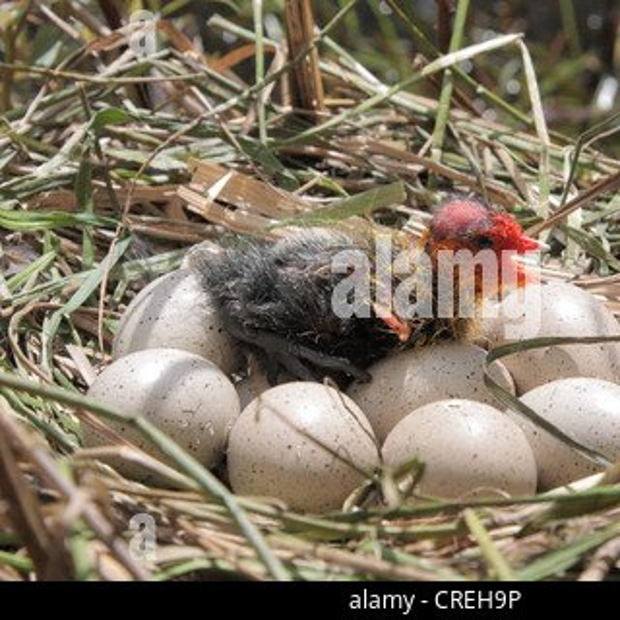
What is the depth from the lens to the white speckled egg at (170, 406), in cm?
108.0
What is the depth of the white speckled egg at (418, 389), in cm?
110.0
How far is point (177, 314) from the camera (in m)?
1.11
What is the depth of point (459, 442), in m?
1.06
